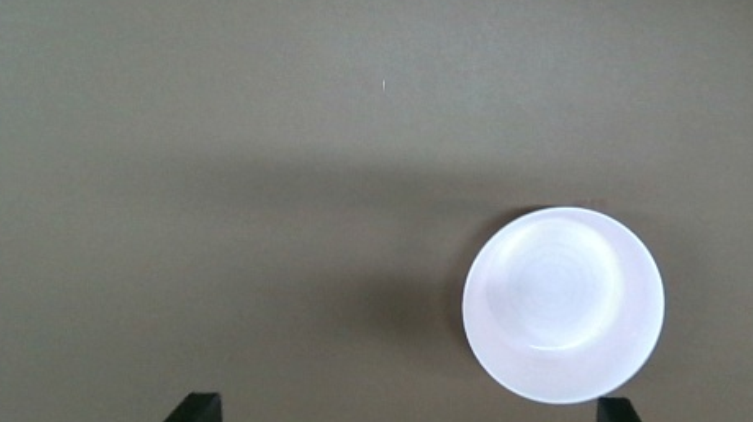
Is the white bowl small enough across to fit a 210 mm opening? Yes or no? yes
